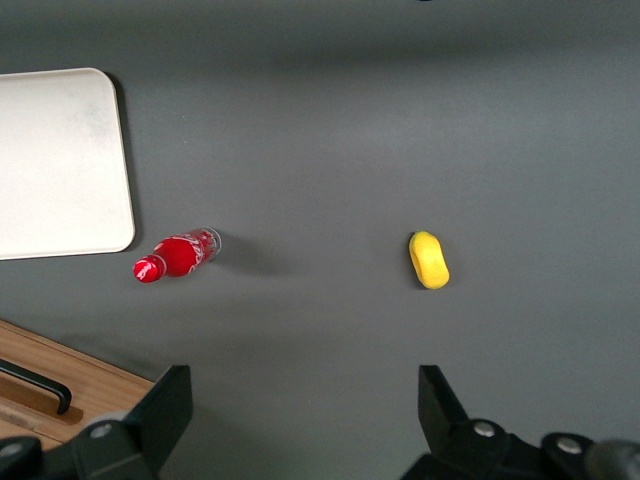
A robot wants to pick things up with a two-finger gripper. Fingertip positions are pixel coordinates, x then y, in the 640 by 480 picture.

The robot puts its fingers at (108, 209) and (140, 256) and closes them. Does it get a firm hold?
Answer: No

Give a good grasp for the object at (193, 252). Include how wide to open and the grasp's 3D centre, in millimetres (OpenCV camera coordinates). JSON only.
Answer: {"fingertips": [[165, 231], [167, 296]], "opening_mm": 75, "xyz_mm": [-177, 27, 431]}

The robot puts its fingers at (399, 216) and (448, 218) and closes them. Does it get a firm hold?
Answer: No

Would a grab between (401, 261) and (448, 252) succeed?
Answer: Yes

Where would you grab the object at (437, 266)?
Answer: [[405, 264], [445, 253]]

